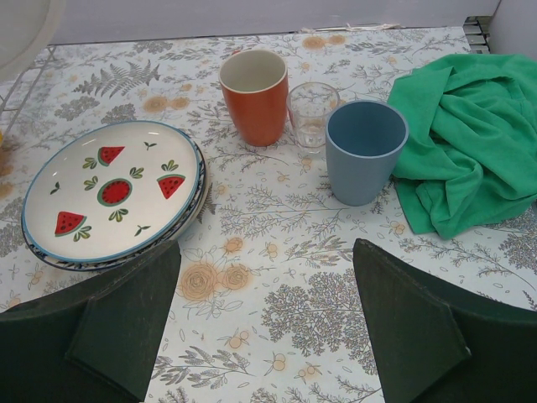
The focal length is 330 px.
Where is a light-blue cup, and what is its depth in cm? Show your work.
Pixel: (366, 130)
Edge pixels: (367, 101), (367, 203)
Span in the image = 203 − 101 = 102 px
Physical span ≈ 11.2 cm
Depth = focal length × physical span ÷ span in the image = 330 × 11.2 ÷ 102 = 36.2 cm
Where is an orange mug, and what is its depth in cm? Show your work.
Pixel: (250, 75)
Edge pixels: (253, 49), (253, 145)
Span in the image = 145 − 49 = 96 px
Physical span ≈ 11.9 cm
Depth = focal length × physical span ÷ span in the image = 330 × 11.9 ÷ 96 = 40.9 cm
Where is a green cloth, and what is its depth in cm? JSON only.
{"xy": [465, 171], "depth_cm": 31.9}
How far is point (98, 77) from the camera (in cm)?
58.3
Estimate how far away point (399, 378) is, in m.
0.096
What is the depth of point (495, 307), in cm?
7.3
